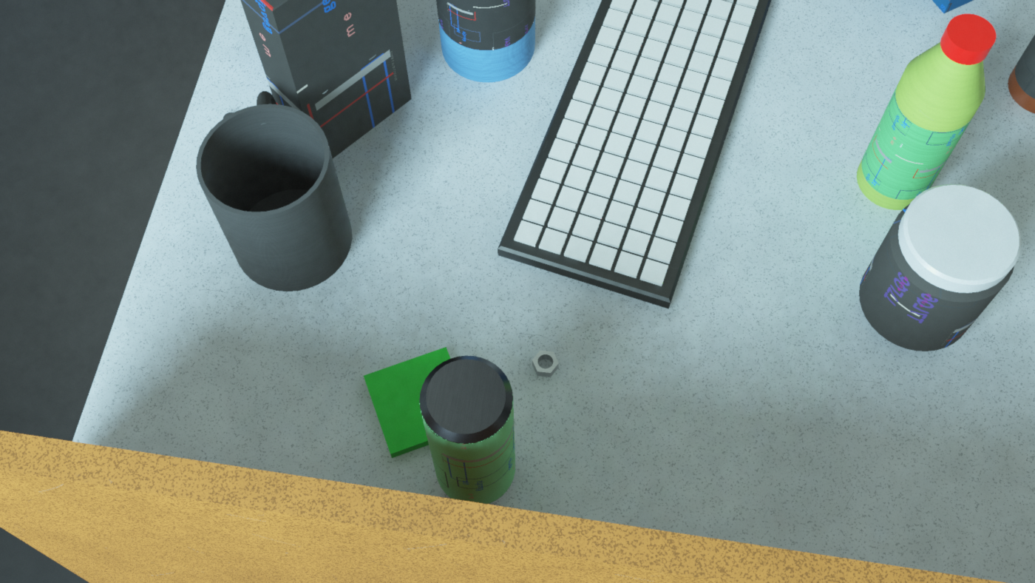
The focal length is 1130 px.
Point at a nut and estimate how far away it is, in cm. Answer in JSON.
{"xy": [546, 356], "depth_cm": 78.6}
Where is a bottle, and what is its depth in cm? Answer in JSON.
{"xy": [927, 115], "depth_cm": 74.0}
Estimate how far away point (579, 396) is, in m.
0.777
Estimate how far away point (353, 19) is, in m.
0.767
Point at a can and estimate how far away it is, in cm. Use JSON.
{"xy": [470, 428], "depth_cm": 62.6}
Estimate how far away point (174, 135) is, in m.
1.967
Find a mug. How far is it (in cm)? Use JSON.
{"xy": [271, 177], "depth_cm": 82.9}
